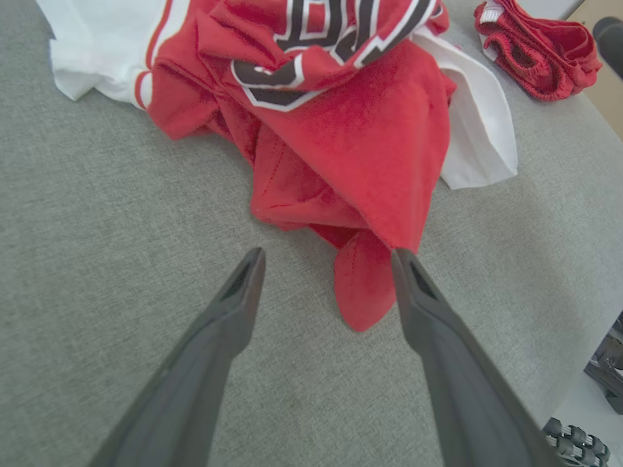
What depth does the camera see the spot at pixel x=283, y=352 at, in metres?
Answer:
0.145
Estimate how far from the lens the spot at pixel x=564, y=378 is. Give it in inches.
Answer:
7.8
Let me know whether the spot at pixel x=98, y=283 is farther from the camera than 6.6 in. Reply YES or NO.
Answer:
NO
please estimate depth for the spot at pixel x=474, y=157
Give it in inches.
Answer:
7.3
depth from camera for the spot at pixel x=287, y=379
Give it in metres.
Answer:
0.143
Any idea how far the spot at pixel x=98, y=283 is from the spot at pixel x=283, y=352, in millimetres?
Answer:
82
